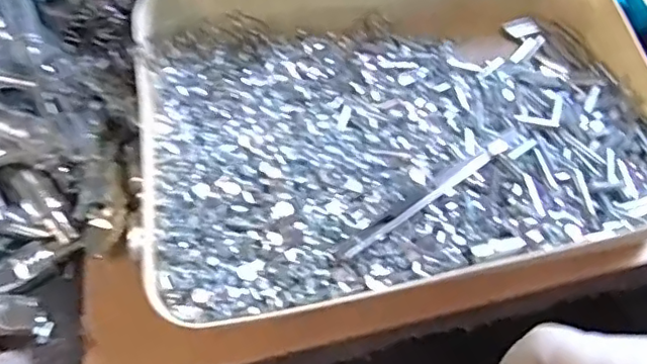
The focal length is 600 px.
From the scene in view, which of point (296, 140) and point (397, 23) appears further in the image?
point (397, 23)

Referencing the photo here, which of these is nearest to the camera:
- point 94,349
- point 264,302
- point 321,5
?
point 264,302

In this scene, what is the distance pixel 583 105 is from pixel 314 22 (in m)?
0.196

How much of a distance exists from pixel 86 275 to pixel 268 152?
13.3 centimetres

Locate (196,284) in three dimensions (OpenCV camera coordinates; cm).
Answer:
(-6.6, 5.3, 32.2)

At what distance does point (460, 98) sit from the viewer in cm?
40.9

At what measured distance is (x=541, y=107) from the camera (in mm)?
395

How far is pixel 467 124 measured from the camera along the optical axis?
38.4cm

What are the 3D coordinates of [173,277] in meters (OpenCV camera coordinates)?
(-0.078, 0.050, 0.323)

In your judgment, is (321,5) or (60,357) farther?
(321,5)

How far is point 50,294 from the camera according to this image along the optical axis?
1.234 ft

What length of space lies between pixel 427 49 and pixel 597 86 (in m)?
0.122

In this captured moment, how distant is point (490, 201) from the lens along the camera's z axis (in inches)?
13.79

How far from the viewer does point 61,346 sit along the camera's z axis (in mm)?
357

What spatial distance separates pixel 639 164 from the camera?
1.204 feet

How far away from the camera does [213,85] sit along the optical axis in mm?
407

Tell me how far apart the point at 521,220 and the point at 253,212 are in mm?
152

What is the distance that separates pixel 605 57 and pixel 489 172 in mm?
144

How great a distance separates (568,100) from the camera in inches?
15.79

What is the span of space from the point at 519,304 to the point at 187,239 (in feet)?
0.680

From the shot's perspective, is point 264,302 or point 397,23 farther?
point 397,23

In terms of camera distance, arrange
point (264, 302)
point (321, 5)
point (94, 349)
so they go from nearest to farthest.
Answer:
point (264, 302)
point (94, 349)
point (321, 5)

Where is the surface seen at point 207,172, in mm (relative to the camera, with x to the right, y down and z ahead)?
(-66, -6, 352)
